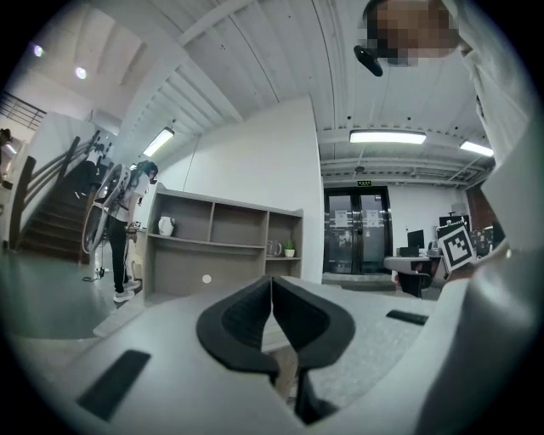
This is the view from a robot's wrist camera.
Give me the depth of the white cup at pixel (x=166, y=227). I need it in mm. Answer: Around 543 millimetres.
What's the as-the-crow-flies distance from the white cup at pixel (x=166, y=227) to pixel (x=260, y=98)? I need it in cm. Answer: Around 188.0 centimetres, point to point.
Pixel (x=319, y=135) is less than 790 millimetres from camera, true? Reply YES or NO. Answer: NO
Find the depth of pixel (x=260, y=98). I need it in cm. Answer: Approximately 138.5 centimetres.
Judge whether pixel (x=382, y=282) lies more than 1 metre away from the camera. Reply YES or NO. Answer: YES
